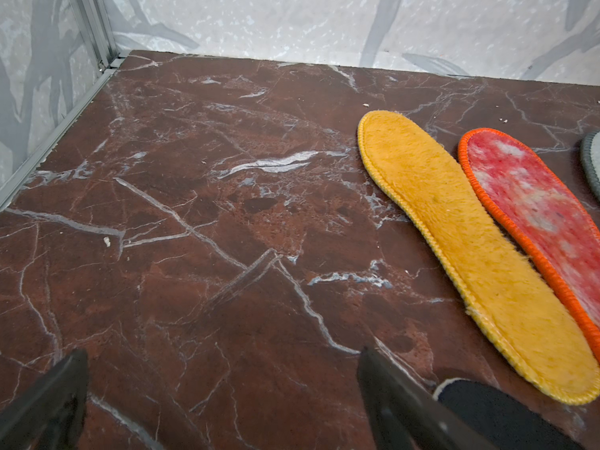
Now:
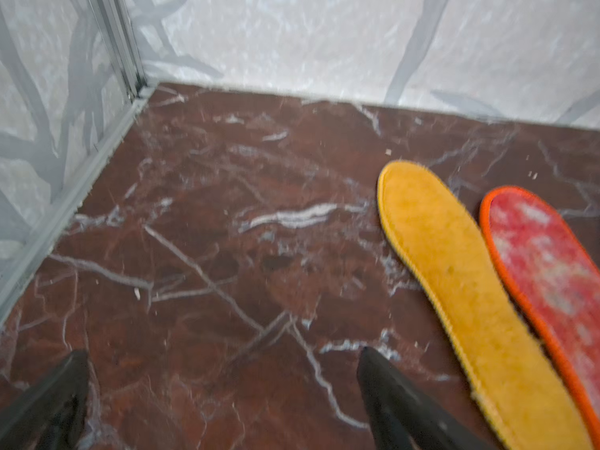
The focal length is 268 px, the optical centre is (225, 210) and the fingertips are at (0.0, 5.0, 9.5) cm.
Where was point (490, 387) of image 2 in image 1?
[484, 301]
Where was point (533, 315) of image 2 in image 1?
[518, 234]
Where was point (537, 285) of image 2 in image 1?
[519, 208]
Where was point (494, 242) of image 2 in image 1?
[475, 174]
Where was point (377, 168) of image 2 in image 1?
[356, 118]
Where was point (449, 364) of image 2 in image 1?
[441, 287]
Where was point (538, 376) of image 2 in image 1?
[529, 287]
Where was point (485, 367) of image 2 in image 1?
[477, 283]
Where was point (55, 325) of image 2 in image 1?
[11, 278]
